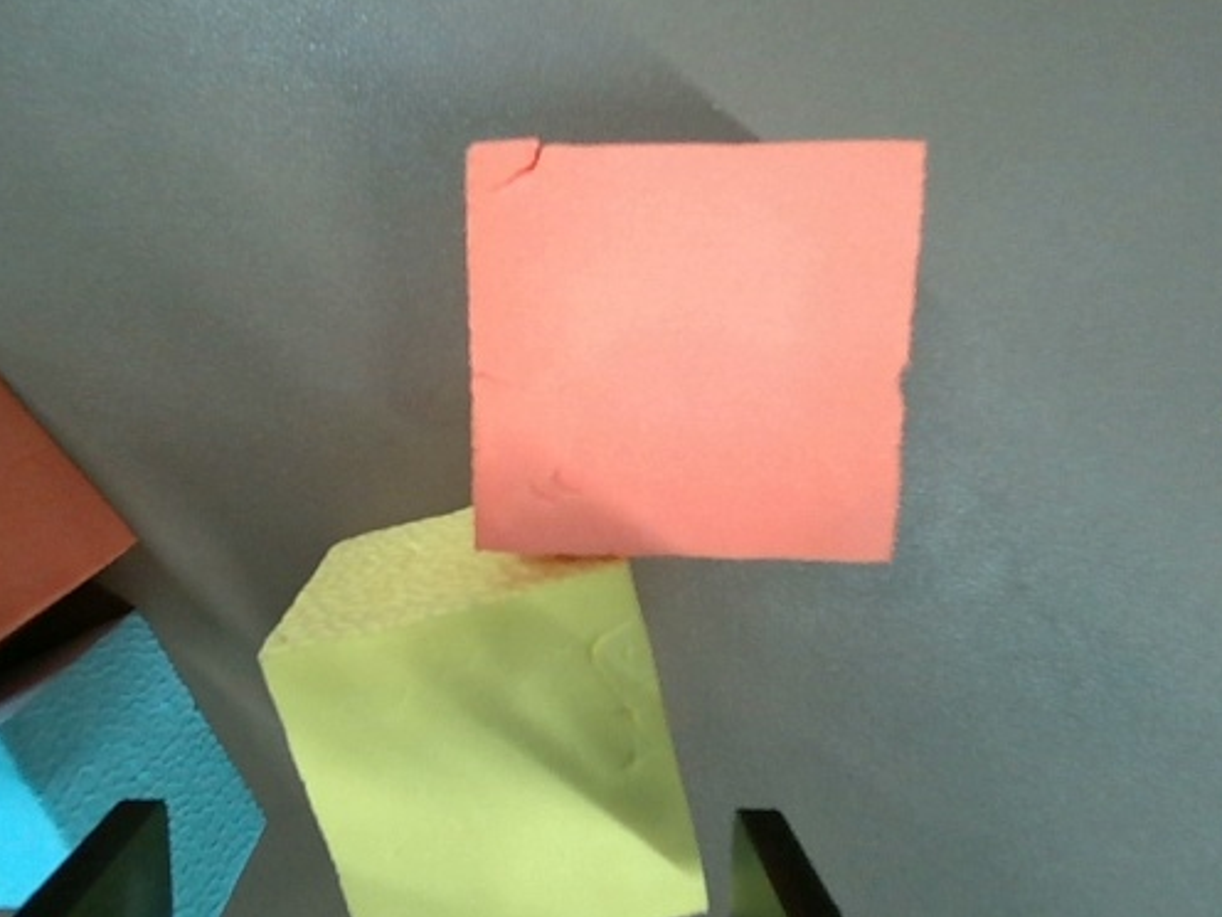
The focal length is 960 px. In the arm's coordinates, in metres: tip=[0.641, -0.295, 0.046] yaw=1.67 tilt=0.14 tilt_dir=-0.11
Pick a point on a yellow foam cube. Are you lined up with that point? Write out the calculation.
Yellow foam cube: at (493, 758)
Going straight down, the gripper lands at: (452, 857)
Offset right in the picture ≈ 0.008 m
Offset up in the picture ≈ 0.022 m
Picture right, in the arm's axes = (cos(yaw), sin(yaw)) = (cos(1.67), sin(1.67)) = (-0.099, 0.995)
Picture up, in the arm's axes = (-sin(yaw), cos(yaw)) = (-0.995, -0.099)
Move = offset right × picture right + offset up × picture up = 0.008 × (-0.099, 0.995) + 0.022 × (-0.995, -0.099) = (-0.023, 0.006) m
Target = tip + move = (0.641, -0.295) + (-0.023, 0.006) = (0.618, -0.289) m
Length of the move = √((-0.023)² + 0.006²) = 0.024 m
Lined up (within 0.02 m)? 0.024 ≥ 0.02, so no
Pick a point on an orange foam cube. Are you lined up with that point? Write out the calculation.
Orange foam cube: at (691, 351)
Going straight down, the gripper lands at: (452, 857)
Offset right in the picture ≈ 0.038 m
Offset up in the picture ≈ 0.086 m
Picture right, in the arm's axes = (cos(yaw), sin(yaw)) = (cos(1.67), sin(1.67)) = (-0.099, 0.995)
Picture up, in the arm's axes = (-sin(yaw), cos(yaw)) = (-0.995, -0.099)
Move = offset right × picture right + offset up × picture up = 0.038 × (-0.099, 0.995) + 0.086 × (-0.995, -0.099) = (-0.089, 0.029) m
Target = tip + move = (0.641, -0.295) + (-0.089, 0.029) = (0.552, -0.266) m
Length of the move = √((-0.089)² + 0.029²) = 0.094 m
Lined up (within 0.02 m)? 0.094 ≥ 0.02, so no
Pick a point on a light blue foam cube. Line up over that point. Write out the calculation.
Light blue foam cube: at (13, 819)
Going straight down, the gripper lands at: (452, 857)
Offset right in the picture ≈ -0.072 m
Offset up in the picture ≈ 0.011 m
Picture right, in the arm's axes = (cos(yaw), sin(yaw)) = (cos(1.67), sin(1.67)) = (-0.099, 0.995)
Picture up, in the arm's axes = (-sin(yaw), cos(yaw)) = (-0.995, -0.099)
Move = offset right × picture right + offset up × picture up = -0.072 × (-0.099, 0.995) + 0.011 × (-0.995, -0.099) = (-0.004, -0.073) m
Target = tip + move = (0.641, -0.295) + (-0.004, -0.073) = (0.637, -0.368) m
Length of the move = √((-0.004)² + (-0.073)²) = 0.073 m
Lined up before moving (within 0.02 m)? 0.073 ≥ 0.02, so no
